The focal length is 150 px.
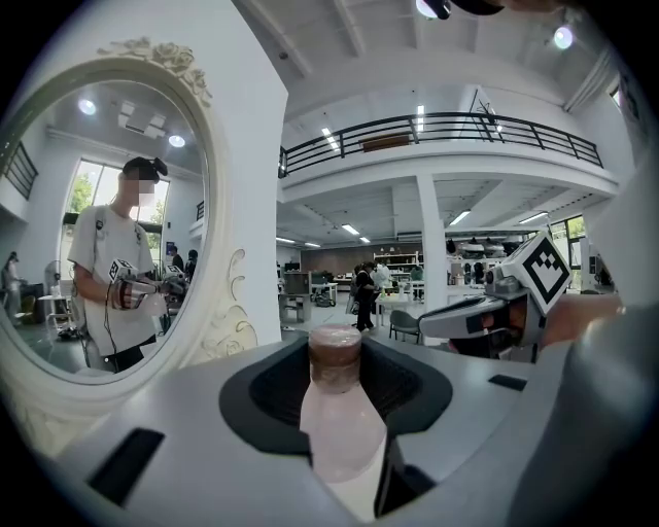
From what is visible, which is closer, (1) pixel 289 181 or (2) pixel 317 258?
(1) pixel 289 181

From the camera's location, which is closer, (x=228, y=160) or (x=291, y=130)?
(x=228, y=160)

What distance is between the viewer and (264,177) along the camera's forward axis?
43.5 centimetres

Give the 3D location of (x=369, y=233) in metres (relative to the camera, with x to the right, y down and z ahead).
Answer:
(1.113, -0.857, 4.343)

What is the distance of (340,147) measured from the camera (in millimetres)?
2322

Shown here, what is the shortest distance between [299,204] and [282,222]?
4.203 feet

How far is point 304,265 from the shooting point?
5233mm

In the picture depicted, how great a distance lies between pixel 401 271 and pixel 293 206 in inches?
131.76

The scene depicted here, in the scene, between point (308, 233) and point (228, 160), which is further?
point (308, 233)

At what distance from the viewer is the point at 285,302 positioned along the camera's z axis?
3.79 m

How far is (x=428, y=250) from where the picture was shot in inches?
68.34

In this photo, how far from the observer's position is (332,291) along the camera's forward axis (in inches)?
183.25

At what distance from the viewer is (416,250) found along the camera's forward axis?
13.750 feet

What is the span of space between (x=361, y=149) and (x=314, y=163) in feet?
2.85

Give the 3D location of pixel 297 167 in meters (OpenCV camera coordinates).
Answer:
(-0.645, -1.860, 2.703)

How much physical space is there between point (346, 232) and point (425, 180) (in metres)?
2.73

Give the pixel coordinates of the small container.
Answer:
(341, 423)

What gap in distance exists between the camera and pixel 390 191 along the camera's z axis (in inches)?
101.95
